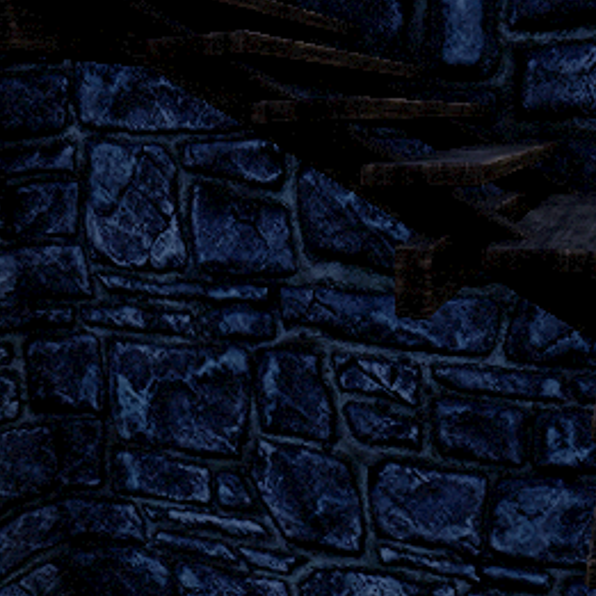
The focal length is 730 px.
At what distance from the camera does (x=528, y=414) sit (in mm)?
4000

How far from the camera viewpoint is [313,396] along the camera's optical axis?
4.58m

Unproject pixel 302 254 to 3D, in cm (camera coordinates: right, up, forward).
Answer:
(4, 23, 439)

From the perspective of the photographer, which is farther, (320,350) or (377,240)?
(320,350)

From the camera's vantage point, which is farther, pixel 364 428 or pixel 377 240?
pixel 364 428

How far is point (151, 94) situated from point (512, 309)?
2.49m

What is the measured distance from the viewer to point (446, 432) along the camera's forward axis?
13.9 feet

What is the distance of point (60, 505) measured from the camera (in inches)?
219

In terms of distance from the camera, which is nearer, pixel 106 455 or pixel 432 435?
pixel 432 435

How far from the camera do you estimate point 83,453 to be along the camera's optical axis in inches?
216

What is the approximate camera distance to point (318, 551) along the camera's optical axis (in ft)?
15.8

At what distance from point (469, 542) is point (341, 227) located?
2073 millimetres

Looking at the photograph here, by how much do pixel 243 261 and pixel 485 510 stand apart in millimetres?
2118

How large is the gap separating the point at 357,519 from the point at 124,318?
6.81ft

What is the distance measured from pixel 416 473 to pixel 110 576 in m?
2.82

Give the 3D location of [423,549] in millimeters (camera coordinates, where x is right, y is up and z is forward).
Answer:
(811, -1616, 4478)

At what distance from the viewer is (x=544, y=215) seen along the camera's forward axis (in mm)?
2579

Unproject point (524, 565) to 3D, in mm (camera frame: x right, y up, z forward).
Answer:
(1379, -1632, 4206)

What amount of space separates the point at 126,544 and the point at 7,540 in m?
0.84

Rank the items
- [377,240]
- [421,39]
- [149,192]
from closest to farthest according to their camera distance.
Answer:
[421,39] → [377,240] → [149,192]

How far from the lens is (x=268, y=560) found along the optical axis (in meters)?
5.03

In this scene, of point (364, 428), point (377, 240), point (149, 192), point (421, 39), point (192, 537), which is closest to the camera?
point (421, 39)

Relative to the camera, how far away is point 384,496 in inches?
178
